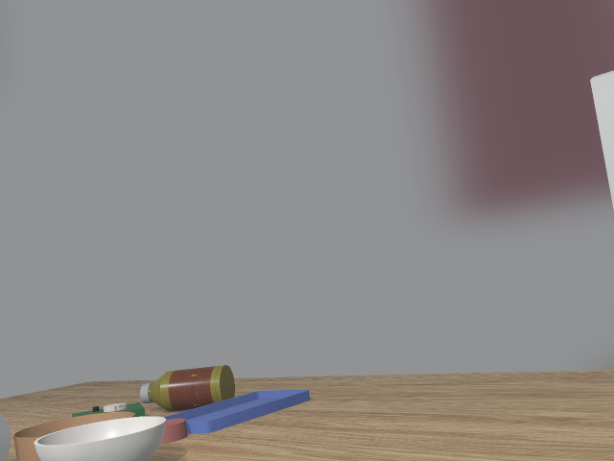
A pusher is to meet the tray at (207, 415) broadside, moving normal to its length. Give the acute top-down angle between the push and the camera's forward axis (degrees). 52
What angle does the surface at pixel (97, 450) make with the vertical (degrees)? 16
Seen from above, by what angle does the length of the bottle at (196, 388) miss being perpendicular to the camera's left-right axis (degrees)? 77
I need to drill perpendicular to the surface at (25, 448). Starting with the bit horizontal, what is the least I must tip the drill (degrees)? 5
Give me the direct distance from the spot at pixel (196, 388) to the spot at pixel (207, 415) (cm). 7
